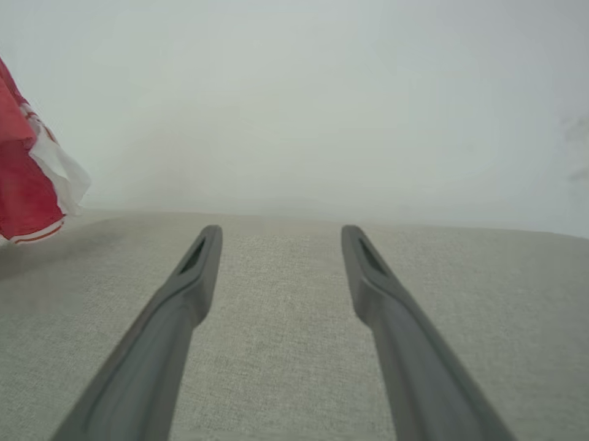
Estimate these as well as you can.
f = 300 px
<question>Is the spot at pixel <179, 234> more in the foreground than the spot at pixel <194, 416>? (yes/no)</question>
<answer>no</answer>
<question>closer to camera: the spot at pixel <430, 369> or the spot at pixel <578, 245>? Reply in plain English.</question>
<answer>When the spot at pixel <430, 369> and the spot at pixel <578, 245> are compared by distance to the camera, the closer is the spot at pixel <430, 369>.</answer>
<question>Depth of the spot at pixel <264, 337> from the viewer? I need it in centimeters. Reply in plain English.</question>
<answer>The spot at pixel <264, 337> is at a depth of 26.6 centimetres.</answer>
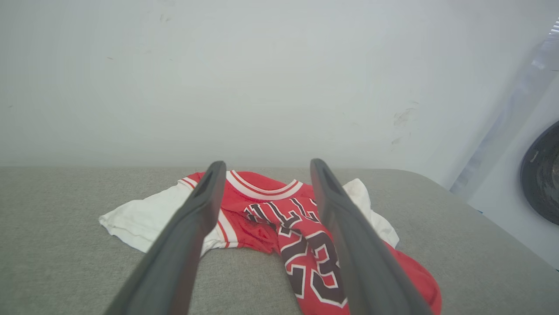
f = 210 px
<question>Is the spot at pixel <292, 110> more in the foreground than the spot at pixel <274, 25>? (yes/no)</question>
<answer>no</answer>
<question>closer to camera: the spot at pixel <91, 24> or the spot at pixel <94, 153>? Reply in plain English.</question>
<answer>When the spot at pixel <91, 24> and the spot at pixel <94, 153> are compared by distance to the camera, the closer is the spot at pixel <91, 24>.</answer>
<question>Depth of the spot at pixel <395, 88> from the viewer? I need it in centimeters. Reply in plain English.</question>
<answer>The spot at pixel <395, 88> is at a depth of 66.8 centimetres.</answer>
